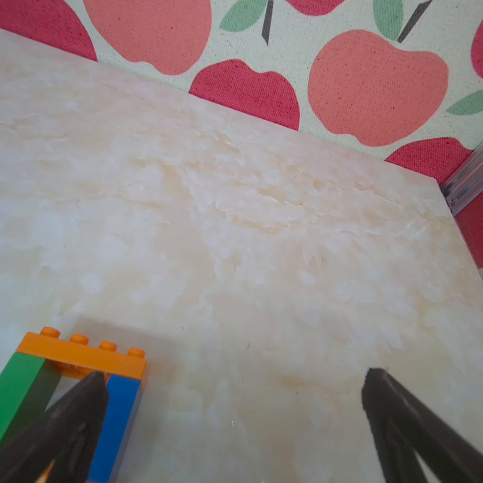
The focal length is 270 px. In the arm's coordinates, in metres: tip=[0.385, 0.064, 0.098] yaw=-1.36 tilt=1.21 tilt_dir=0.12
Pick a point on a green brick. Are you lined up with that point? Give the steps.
Green brick: pixel (5, 405)
Going straight down, the gripper lands at: (199, 428)
Gap right in the image ≈ -0.093 m
Gap up in the image ≈ 0.001 m
Image right, in the arm's axes = (cos(yaw), sin(yaw)) = (cos(-1.36), sin(-1.36)) = (0.209, -0.978)
Image up, in the arm's axes = (-sin(yaw), cos(yaw)) = (0.978, 0.209)
Move = gap right × image right + gap up × image up = -0.093 × (0.209, -0.978) + 0.001 × (0.978, 0.209) = (-0.018, 0.091) m
Target = tip + move = (0.385, 0.064) + (-0.018, 0.091) = (0.367, 0.155) m
Distance to move = √((-0.018)² + 0.091²) = 0.093 m
Lined up (within 0.02 m)? 0.093 ≥ 0.02, so no
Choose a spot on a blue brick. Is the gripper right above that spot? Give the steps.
Blue brick: pixel (119, 409)
Going straight down, the gripper lands at: (199, 428)
Gap right in the image ≈ -0.043 m
Gap up in the image ≈ 0.001 m
Image right, in the arm's axes = (cos(yaw), sin(yaw)) = (cos(-1.36), sin(-1.36)) = (0.209, -0.978)
Image up, in the arm's axes = (-sin(yaw), cos(yaw)) = (0.978, 0.209)
Move = gap right × image right + gap up × image up = -0.043 × (0.209, -0.978) + 0.001 × (0.978, 0.209) = (-0.008, 0.042) m
Target = tip + move = (0.385, 0.064) + (-0.008, 0.042) = (0.377, 0.106) m
Distance to move = √((-0.008)² + 0.042²) = 0.043 m
Lined up (within 0.02 m)? 0.043 ≥ 0.02, so no
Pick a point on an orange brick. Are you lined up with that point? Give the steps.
Orange brick: pixel (83, 353)
Going straight down, the gripper lands at: (199, 428)
Gap right in the image ≈ -0.067 m
Gap up in the image ≈ 0.025 m
Image right, in the arm's axes = (cos(yaw), sin(yaw)) = (cos(-1.36), sin(-1.36)) = (0.209, -0.978)
Image up, in the arm's axes = (-sin(yaw), cos(yaw)) = (0.978, 0.209)
Move = gap right × image right + gap up × image up = -0.067 × (0.209, -0.978) + 0.025 × (0.978, 0.209) = (0.010, 0.071) m
Target = tip + move = (0.385, 0.064) + (0.010, 0.071) = (0.395, 0.135) m
Distance to move = √(0.010² + 0.071²) = 0.072 m
Lined up (within 0.02 m)? 0.072 ≥ 0.02, so no
